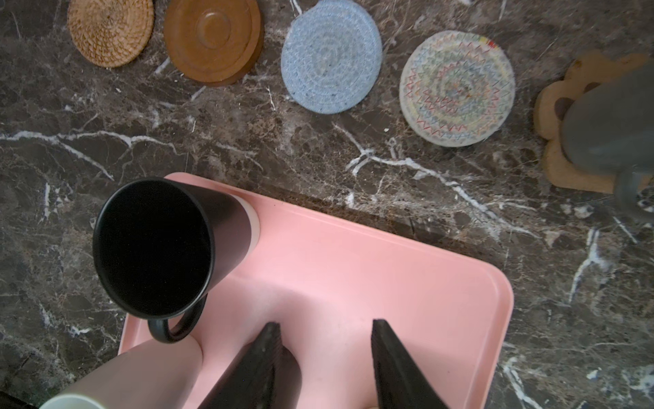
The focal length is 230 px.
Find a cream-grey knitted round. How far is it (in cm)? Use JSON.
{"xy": [456, 89], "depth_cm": 22.4}
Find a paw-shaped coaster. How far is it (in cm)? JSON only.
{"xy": [547, 104], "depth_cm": 21.5}
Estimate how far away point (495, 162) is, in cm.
22.7
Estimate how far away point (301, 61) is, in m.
0.239
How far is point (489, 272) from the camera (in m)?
0.222
